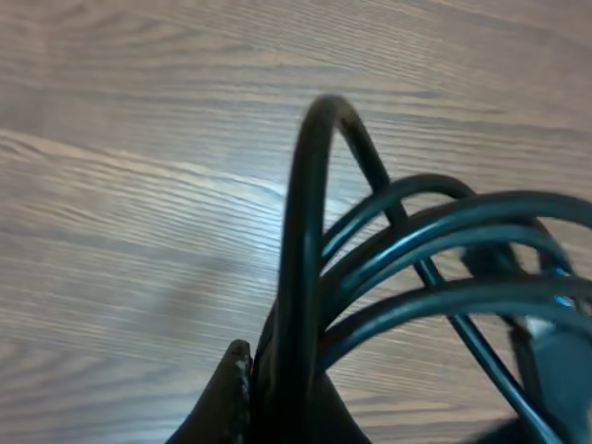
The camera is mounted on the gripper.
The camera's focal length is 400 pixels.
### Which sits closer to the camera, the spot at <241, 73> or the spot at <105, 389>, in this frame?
the spot at <105, 389>

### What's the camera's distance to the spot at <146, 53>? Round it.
0.34 m

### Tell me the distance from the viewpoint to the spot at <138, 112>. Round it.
0.33 m

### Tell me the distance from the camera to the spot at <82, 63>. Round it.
0.33 m

